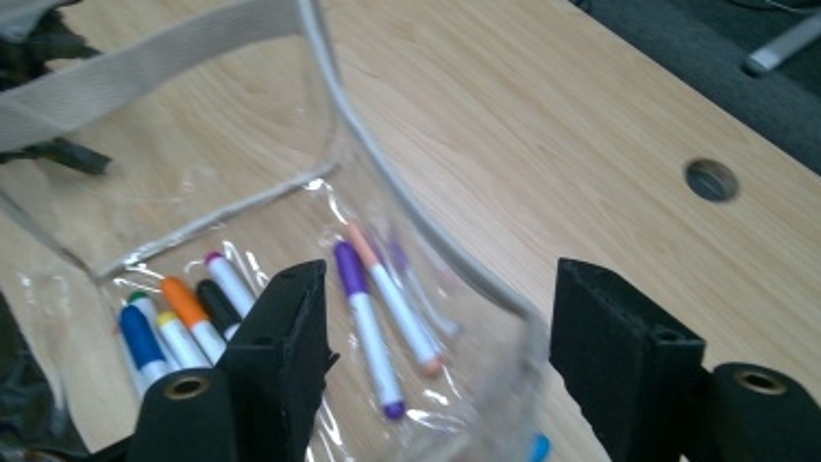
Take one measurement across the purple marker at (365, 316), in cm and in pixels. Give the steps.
Physical span ~ 13.1 cm
Edges: (342, 242), (396, 417)
Apparent span = sqrt((396 - 342)**2 + (417 - 242)**2) = 183 px
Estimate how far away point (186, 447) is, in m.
0.055
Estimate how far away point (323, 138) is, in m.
0.418
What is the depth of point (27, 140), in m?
0.216
